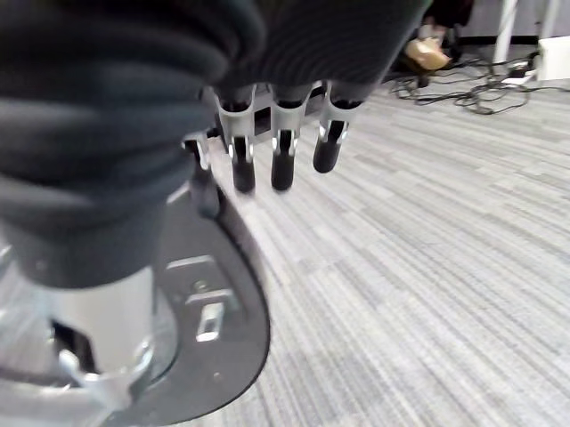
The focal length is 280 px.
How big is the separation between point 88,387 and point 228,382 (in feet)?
0.69

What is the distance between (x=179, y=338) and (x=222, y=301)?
0.190 ft

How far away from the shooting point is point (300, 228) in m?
0.91

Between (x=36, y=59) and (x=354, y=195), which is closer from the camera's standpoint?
(x=36, y=59)

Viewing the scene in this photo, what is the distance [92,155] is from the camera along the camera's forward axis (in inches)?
2.37

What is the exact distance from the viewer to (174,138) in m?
0.07

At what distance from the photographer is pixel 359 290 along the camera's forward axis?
0.66 m

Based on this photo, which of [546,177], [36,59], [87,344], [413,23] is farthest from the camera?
[546,177]

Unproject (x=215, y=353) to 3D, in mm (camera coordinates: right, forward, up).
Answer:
(-65, 284, -126)

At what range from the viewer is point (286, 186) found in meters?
0.18

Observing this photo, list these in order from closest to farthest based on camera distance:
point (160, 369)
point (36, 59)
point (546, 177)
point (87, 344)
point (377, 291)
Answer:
point (36, 59) < point (87, 344) < point (160, 369) < point (377, 291) < point (546, 177)

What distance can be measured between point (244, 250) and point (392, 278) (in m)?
0.53

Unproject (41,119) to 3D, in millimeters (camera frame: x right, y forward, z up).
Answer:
(-46, 54, 21)

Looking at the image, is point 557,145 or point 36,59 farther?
point 557,145

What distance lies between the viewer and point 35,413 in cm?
25.2

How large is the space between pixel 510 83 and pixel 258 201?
166.1 centimetres

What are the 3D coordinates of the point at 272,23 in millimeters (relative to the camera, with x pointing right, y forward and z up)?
(-2, 66, 49)

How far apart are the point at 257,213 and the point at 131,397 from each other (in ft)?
2.99

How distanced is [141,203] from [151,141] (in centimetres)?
1.7

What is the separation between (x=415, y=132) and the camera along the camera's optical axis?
1295 millimetres

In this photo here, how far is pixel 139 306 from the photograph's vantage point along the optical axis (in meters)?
0.10

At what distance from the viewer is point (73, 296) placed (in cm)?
8.2

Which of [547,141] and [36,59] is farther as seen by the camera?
[547,141]
